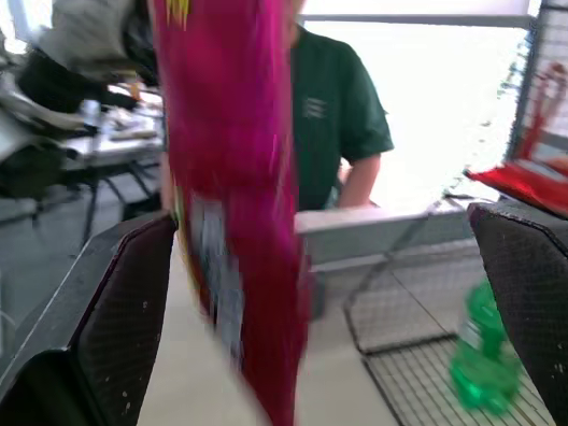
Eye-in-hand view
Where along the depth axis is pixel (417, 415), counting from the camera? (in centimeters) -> 38.6 centimeters
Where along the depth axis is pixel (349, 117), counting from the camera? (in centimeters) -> 93.5 centimeters
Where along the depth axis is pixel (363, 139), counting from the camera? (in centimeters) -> 94.8 centimeters
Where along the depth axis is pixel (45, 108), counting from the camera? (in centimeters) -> 35.7 centimeters
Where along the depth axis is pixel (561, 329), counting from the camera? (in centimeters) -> 7.0 centimeters
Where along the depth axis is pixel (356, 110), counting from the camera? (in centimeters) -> 92.9 centimeters
